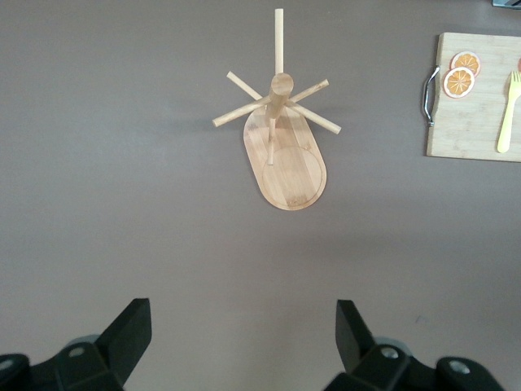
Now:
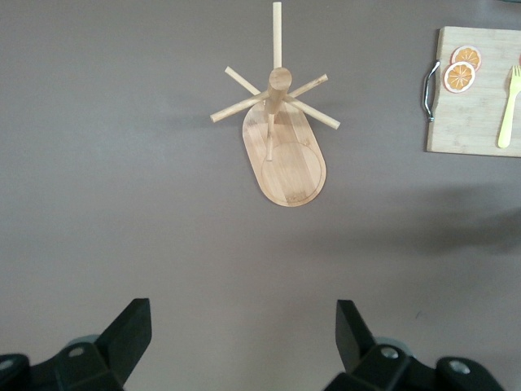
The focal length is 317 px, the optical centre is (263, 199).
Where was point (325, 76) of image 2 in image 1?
[326, 82]
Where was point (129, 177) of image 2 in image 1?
[131, 181]
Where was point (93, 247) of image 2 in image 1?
[94, 250]
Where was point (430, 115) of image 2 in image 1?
[430, 120]
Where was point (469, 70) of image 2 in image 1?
[468, 75]
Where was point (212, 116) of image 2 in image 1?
[215, 121]
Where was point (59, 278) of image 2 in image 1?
[59, 281]
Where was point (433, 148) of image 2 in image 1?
[433, 153]
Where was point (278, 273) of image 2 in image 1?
[279, 276]
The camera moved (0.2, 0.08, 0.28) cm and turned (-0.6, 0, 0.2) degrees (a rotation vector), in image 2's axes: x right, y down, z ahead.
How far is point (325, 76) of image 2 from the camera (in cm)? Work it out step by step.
Same point in image 1: (326, 82)
Lens distortion: small
Without the rotation = (326, 82) rotated by (0.6, 0, -0.2) degrees = (326, 78)
Disparity in y = 78 - 76 = 2 px, too small to triangulate
Depth by eye ~ 46.3 cm
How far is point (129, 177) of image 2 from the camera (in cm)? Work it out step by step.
Same point in image 1: (131, 181)
Lens distortion: small
Without the rotation = (131, 181) rotated by (0.6, 0, -0.2) degrees = (131, 178)
Disparity in x = 131 - 129 = 2 px, too small to triangulate
Depth by eye ~ 63.0 cm
